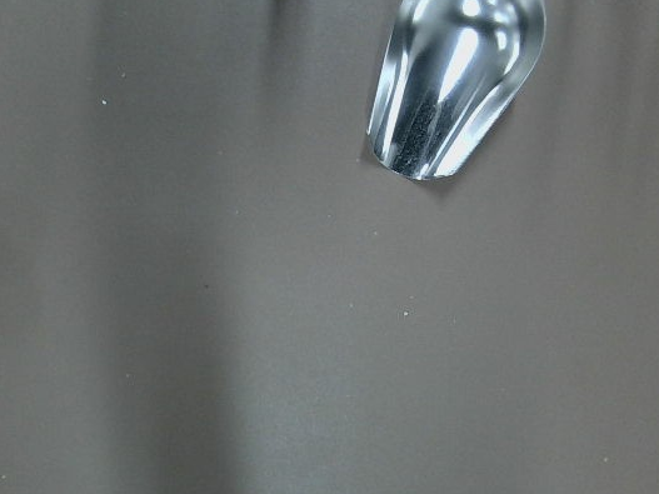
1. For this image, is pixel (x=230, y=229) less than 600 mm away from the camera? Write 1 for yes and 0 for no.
1
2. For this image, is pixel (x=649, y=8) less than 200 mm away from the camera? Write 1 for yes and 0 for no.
0
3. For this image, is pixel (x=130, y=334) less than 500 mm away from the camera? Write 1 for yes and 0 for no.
1
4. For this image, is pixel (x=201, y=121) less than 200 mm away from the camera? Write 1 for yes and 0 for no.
0
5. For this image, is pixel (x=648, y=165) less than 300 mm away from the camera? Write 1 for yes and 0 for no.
0
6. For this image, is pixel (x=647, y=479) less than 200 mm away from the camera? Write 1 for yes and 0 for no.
0
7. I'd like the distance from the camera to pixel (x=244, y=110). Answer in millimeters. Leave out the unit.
411
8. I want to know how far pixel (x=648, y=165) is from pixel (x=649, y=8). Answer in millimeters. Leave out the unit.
113
